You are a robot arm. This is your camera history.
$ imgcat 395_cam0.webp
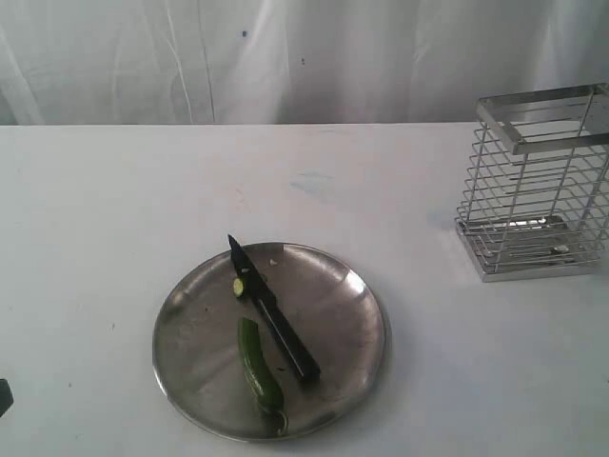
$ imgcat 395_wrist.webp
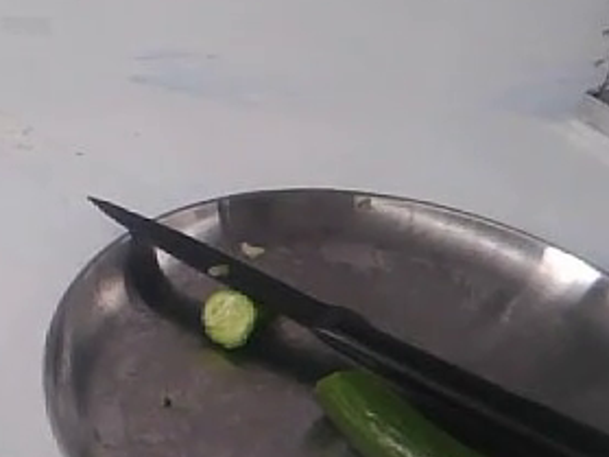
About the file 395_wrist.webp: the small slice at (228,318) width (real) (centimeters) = 2.2
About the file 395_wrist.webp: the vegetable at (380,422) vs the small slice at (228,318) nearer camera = vegetable
